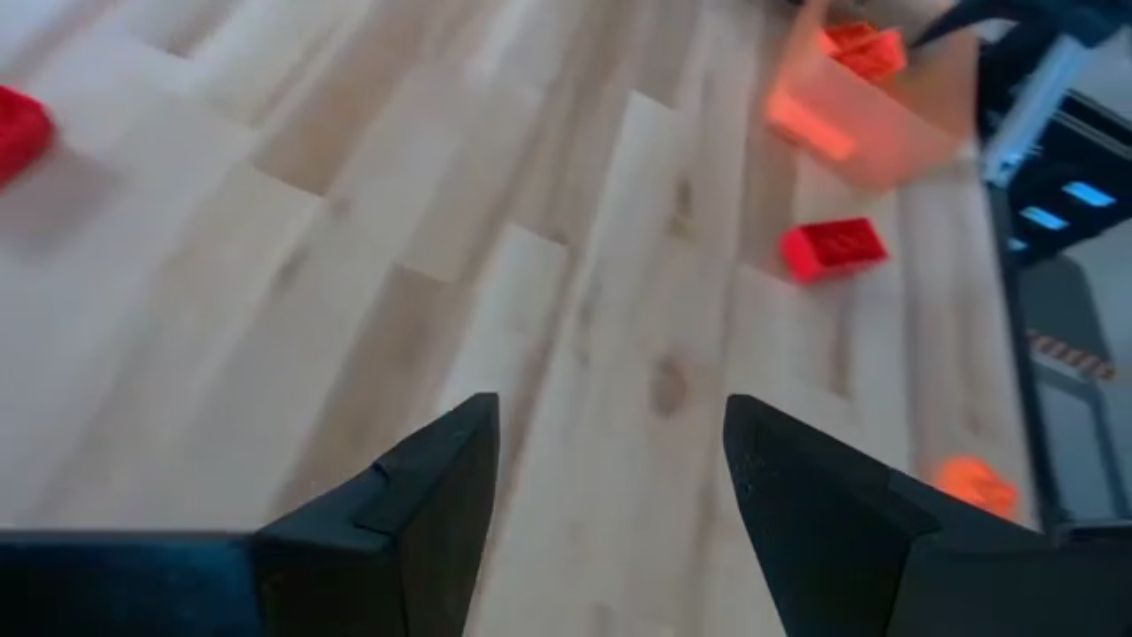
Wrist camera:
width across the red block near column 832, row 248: 3.5 cm.
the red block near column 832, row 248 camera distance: 35.4 cm.
